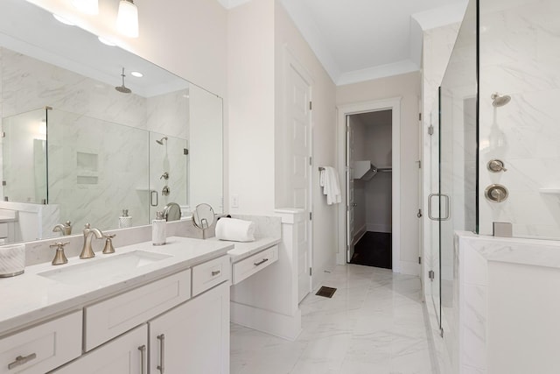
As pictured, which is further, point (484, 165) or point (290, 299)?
point (290, 299)

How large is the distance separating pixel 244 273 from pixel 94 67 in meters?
1.45

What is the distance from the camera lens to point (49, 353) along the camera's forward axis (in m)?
0.70

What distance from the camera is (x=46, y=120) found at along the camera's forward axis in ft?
3.79

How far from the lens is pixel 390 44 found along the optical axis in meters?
3.06

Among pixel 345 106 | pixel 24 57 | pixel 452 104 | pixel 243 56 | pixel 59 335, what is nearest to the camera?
pixel 59 335

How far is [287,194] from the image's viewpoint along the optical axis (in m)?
2.35

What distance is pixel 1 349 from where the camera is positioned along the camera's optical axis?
0.60 metres

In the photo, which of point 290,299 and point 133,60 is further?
point 290,299

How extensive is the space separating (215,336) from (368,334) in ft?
4.52

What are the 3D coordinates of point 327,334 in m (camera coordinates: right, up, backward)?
(0.39, -1.21, -2.08)

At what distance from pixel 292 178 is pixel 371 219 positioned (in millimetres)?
4905

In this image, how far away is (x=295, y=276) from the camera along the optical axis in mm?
2076

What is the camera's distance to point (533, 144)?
2.00m

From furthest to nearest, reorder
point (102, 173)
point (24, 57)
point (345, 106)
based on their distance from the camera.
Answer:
point (345, 106) > point (102, 173) > point (24, 57)

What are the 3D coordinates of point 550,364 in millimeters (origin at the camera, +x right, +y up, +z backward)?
(1083, -710, -1013)

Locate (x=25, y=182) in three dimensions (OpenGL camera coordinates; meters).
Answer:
(-1.08, 0.02, -1.08)

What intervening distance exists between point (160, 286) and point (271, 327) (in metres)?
1.35

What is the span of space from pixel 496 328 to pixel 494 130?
1.47 m

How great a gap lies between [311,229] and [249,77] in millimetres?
1720

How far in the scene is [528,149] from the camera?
2.01 metres

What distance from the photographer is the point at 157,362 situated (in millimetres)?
1007
